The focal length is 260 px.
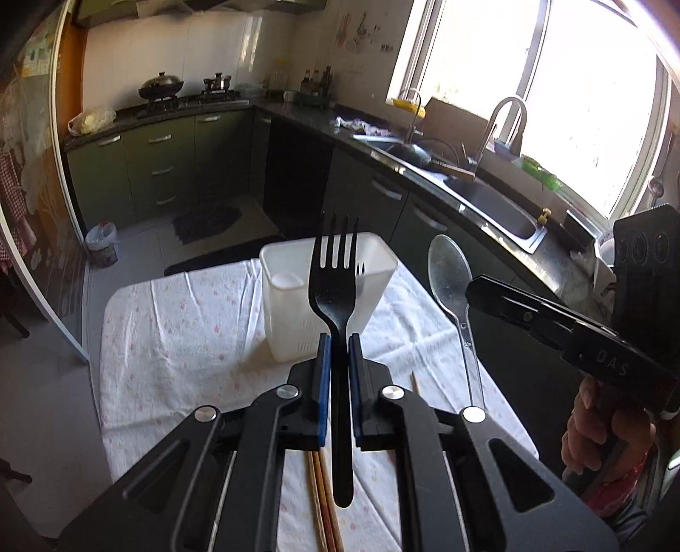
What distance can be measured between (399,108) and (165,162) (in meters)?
1.439

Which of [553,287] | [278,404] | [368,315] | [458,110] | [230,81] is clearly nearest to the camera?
[278,404]

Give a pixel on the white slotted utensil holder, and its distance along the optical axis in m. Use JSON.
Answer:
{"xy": [289, 306], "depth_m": 0.249}

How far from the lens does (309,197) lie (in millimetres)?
1213

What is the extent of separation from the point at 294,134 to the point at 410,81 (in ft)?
2.658

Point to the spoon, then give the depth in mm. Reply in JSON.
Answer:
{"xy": [449, 272], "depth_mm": 148}

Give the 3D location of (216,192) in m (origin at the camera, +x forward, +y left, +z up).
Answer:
(1.654, 0.866, 0.608)

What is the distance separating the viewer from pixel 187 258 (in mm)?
1365

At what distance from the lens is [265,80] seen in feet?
5.519

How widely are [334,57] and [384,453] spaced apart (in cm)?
209.2

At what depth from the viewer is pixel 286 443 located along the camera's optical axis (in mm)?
65

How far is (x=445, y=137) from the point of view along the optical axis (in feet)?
3.397

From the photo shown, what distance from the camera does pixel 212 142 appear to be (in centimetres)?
136.8

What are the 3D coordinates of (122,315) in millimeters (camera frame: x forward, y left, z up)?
(314, 349, -61)

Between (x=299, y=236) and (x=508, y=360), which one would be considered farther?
(x=299, y=236)

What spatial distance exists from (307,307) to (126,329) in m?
0.302

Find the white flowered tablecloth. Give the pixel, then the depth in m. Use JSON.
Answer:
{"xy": [179, 340], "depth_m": 0.321}

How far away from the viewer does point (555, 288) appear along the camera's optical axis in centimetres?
49.3

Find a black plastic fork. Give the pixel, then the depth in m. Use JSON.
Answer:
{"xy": [334, 272], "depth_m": 0.141}

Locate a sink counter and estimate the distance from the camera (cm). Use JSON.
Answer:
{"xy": [489, 200], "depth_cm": 91.4}

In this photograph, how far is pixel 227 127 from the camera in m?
1.358

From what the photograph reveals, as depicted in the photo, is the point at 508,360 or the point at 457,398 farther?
the point at 508,360
